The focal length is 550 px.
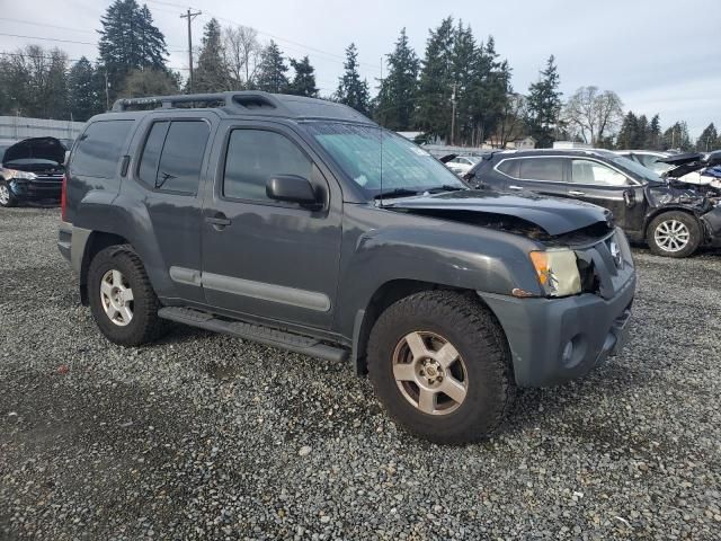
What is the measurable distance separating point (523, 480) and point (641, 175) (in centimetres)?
799

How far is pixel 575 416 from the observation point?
342cm

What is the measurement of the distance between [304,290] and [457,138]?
6818 cm

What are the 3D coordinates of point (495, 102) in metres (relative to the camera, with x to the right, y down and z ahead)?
(16.65, -20.83, 67.44)

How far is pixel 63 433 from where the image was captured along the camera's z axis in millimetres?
3201

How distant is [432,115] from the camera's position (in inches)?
2525

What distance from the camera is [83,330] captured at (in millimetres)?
5008

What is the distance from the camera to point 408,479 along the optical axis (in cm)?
276

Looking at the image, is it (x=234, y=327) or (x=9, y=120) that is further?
(x=9, y=120)

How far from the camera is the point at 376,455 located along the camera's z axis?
9.76ft

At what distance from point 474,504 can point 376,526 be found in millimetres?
493

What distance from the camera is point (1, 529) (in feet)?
7.84

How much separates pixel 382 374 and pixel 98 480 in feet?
5.17

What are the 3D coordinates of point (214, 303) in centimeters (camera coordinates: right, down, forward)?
(-107, 24, 400)

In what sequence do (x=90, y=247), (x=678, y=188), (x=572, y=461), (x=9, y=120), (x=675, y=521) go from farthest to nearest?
(x=9, y=120) > (x=678, y=188) > (x=90, y=247) > (x=572, y=461) > (x=675, y=521)

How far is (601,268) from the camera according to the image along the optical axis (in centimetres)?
304

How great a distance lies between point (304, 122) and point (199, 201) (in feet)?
3.10

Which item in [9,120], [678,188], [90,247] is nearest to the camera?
[90,247]

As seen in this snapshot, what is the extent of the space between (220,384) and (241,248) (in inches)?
38.8

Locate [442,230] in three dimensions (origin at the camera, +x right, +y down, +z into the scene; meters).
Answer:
(0.44, -0.22, 2.96)

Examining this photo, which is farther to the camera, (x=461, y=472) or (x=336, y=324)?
(x=336, y=324)

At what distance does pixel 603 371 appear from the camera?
161 inches

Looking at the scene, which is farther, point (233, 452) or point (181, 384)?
point (181, 384)
